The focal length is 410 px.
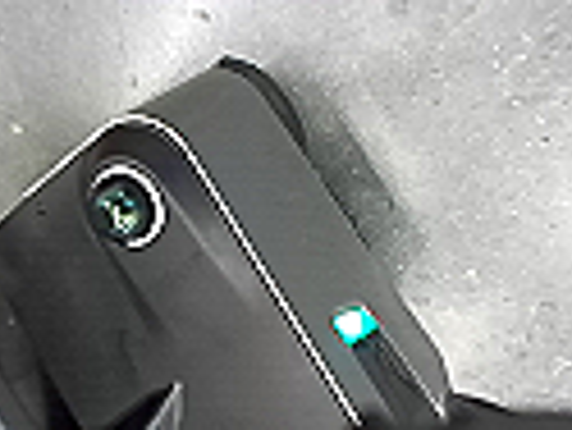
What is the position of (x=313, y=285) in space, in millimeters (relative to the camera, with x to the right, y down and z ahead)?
(17, 46, 270)

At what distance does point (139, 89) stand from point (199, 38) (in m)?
0.108

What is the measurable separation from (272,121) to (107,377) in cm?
23.8

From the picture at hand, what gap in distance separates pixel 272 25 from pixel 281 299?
34.5 cm

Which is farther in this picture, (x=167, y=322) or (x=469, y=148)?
(x=469, y=148)

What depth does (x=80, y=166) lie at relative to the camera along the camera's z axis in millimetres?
270

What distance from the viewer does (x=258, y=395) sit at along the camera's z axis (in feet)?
0.865

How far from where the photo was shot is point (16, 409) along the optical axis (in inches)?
11.47

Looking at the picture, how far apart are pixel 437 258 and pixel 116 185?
38.5 cm

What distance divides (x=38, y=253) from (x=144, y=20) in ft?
1.098

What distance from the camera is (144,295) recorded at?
0.902 ft

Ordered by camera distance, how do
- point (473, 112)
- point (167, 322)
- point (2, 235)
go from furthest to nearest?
point (473, 112) → point (2, 235) → point (167, 322)

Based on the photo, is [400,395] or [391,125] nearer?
[400,395]

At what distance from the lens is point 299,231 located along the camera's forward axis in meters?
0.287

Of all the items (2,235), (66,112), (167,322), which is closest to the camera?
(167,322)

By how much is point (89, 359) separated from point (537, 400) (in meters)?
0.513

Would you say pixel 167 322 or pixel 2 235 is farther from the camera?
pixel 2 235

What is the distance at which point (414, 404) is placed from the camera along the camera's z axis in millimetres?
289

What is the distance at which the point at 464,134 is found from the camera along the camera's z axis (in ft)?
1.482

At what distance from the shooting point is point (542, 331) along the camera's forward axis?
1.621ft

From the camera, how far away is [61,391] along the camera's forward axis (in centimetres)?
33.5

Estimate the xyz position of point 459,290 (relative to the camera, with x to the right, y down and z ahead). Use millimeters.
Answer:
(204, 90, 505)

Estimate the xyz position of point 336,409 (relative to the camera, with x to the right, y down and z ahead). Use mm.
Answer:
(29, 115, 247)
